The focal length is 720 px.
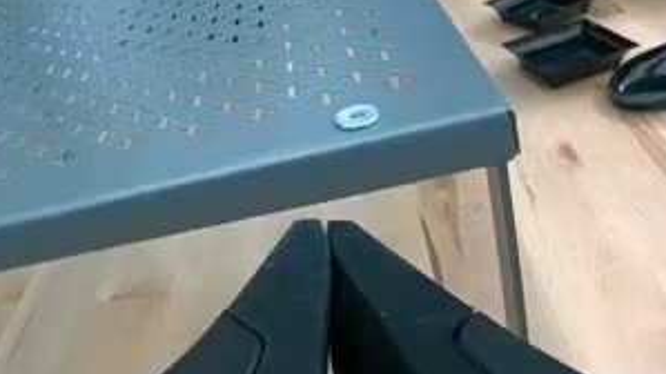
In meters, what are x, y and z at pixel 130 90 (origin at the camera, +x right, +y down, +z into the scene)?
(-0.055, -0.026, 0.190)

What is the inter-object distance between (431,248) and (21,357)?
205 millimetres

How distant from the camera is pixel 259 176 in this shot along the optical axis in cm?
14.4

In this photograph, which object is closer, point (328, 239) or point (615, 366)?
point (328, 239)

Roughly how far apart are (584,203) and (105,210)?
267 millimetres

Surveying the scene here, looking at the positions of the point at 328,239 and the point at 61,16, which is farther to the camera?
the point at 61,16

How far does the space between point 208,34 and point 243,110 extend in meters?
0.061

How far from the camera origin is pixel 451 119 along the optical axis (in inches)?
5.61

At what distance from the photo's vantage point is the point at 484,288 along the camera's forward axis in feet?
1.054

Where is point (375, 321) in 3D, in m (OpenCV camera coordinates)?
(0.004, 0.014, 0.080)

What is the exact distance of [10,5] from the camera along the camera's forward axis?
30.8 cm

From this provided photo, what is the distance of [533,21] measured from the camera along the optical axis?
528 millimetres

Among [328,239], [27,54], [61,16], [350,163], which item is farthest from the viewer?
[61,16]

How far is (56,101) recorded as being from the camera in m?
0.195

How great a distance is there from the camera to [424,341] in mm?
71

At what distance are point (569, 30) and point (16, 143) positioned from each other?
41.0 cm

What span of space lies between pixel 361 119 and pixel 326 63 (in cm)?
3.3

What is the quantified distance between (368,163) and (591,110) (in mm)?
312

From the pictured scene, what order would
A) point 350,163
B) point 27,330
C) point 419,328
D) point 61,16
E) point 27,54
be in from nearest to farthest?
point 419,328
point 350,163
point 27,54
point 61,16
point 27,330

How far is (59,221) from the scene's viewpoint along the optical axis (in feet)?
0.474

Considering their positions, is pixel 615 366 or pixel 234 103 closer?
pixel 234 103

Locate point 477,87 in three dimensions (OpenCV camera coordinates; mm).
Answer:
(29, -21, 150)

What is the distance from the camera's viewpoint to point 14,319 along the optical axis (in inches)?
14.65
